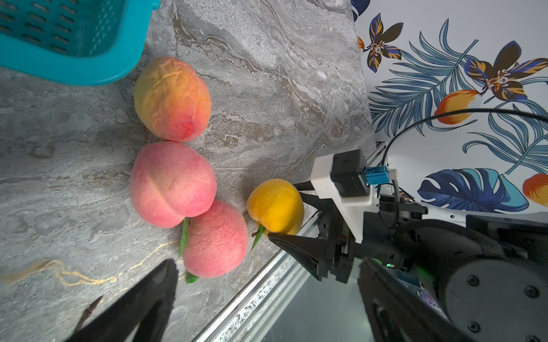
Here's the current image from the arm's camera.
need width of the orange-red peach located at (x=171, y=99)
~6.5 centimetres

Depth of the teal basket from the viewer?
~9.9 centimetres

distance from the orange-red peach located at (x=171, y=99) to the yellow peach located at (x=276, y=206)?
~16.1 centimetres

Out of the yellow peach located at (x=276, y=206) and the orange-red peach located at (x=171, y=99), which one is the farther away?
the yellow peach

